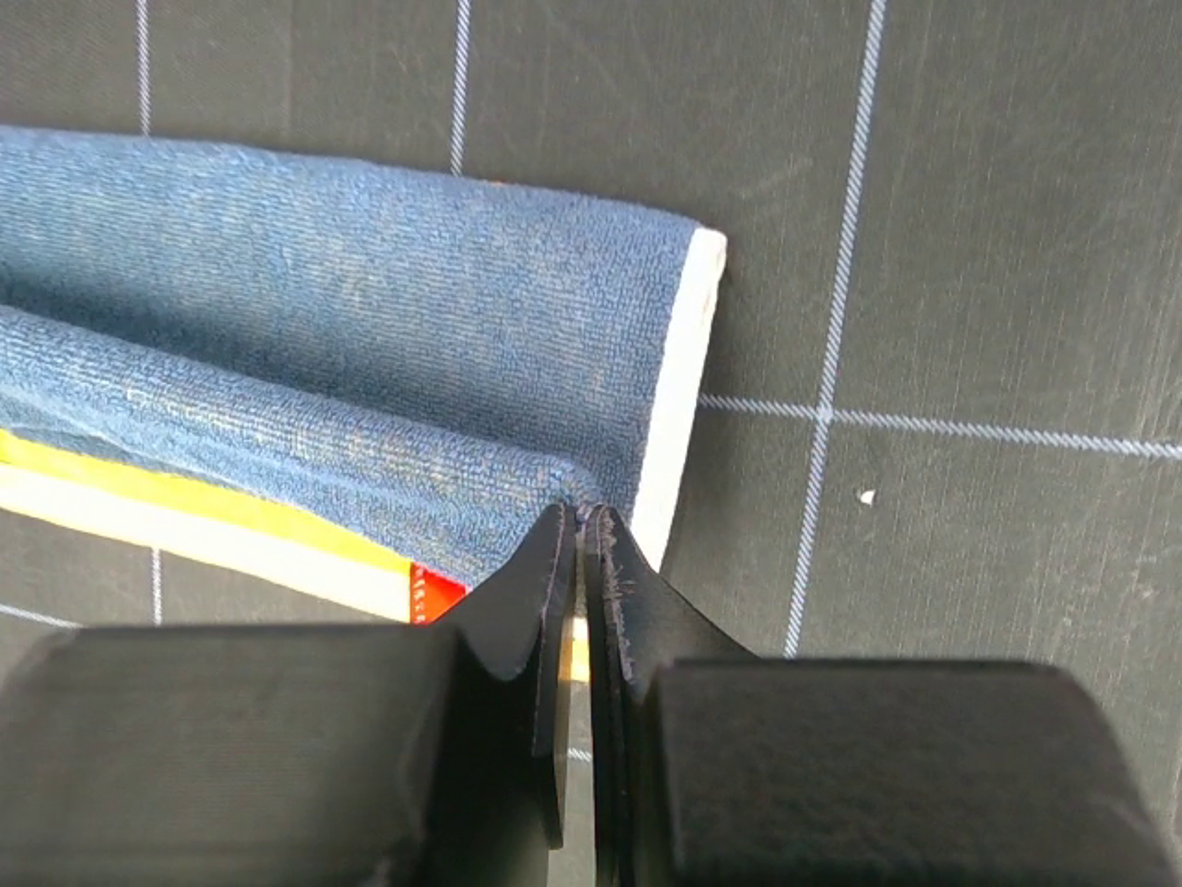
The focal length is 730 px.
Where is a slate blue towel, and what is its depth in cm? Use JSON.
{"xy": [420, 359], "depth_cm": 18.1}
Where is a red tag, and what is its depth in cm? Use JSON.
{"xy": [433, 592], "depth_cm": 20.0}
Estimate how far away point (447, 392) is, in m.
0.180
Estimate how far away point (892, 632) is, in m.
0.183
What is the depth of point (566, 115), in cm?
18.8
